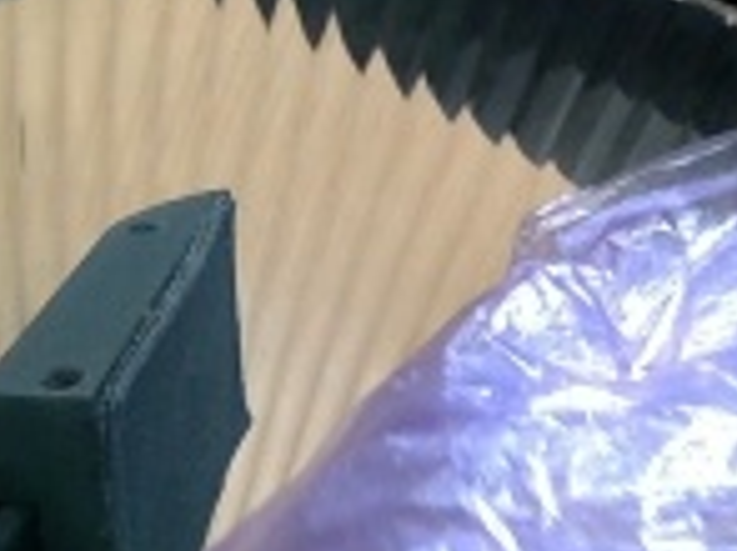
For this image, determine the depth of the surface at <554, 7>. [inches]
9.5 in

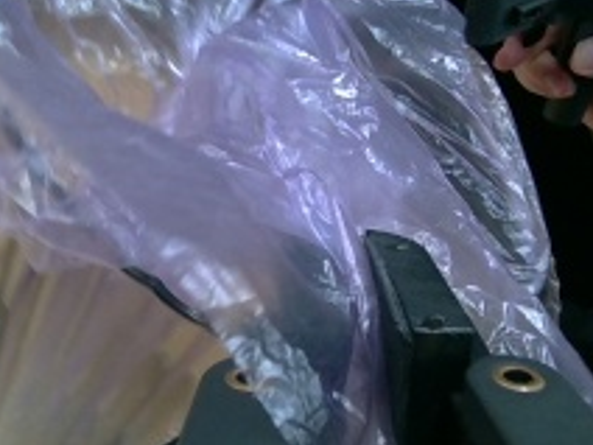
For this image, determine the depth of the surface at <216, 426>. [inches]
2.7 in

